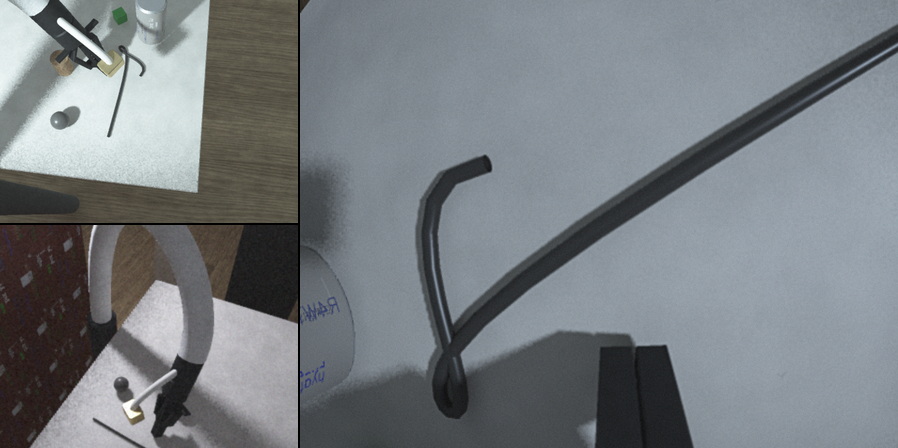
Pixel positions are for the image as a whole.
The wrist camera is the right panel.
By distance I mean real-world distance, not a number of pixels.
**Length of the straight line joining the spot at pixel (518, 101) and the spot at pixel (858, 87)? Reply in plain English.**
The spot at pixel (518, 101) and the spot at pixel (858, 87) sit about 4.3 inches from each other.

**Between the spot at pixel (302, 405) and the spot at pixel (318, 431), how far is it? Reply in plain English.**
Taking depth into account, the spot at pixel (318, 431) and the spot at pixel (302, 405) are 0.7 inches apart.

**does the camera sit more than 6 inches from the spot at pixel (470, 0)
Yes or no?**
No.

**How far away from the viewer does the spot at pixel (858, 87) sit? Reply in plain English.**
The distance from the camera to the spot at pixel (858, 87) is 3.8 inches.

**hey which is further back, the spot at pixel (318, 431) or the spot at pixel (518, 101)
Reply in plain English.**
Checking the spot at pixel (318, 431) against the spot at pixel (518, 101), the farther from the camera turns out to be the spot at pixel (318, 431).

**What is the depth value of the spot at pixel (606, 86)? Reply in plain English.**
The camera sees the spot at pixel (606, 86) at a depth of 4.4 inches.

